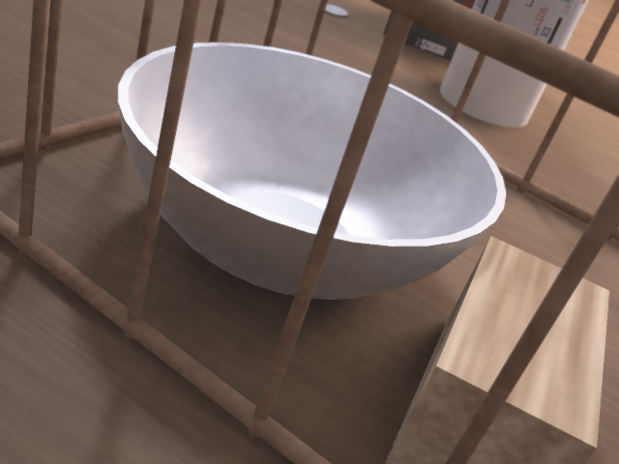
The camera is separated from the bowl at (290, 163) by 29.4 centimetres.
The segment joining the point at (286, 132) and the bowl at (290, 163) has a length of 1.3 centimetres.
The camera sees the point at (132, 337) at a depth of 20.3 centimetres.
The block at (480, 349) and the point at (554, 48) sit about 9.0 centimetres from each other.
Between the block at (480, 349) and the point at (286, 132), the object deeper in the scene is the point at (286, 132).
